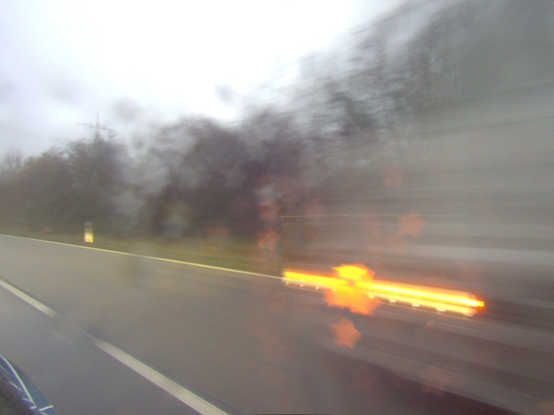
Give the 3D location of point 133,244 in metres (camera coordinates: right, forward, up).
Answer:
(-6.98, 17.11, -1.77)

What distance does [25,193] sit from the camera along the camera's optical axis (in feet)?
133

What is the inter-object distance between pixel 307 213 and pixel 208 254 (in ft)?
13.4

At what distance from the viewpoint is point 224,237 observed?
14.8 metres

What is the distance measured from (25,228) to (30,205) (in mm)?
4381

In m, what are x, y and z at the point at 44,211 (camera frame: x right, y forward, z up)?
(-21.52, 32.89, -0.32)

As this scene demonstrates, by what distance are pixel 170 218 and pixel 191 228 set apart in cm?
315

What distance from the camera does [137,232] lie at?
19920 millimetres

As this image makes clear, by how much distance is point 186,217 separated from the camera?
19.5 metres

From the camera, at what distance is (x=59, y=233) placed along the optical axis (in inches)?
1022

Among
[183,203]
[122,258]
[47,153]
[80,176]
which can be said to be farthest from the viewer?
[47,153]

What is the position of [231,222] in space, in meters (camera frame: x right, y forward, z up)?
(-2.17, 16.39, -0.68)

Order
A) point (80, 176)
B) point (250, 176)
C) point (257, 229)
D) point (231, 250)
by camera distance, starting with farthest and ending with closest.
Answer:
1. point (80, 176)
2. point (250, 176)
3. point (257, 229)
4. point (231, 250)

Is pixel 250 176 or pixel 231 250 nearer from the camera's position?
pixel 231 250

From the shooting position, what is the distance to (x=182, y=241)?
16300 mm

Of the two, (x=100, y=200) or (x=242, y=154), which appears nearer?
(x=242, y=154)

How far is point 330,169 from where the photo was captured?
14.8 m

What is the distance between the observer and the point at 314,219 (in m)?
13.5

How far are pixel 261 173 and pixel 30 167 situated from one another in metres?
37.7

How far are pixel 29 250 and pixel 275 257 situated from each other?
11433 millimetres

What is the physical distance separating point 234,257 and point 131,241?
30.0 feet

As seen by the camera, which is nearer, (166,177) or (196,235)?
(196,235)

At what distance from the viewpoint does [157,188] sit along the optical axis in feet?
72.1
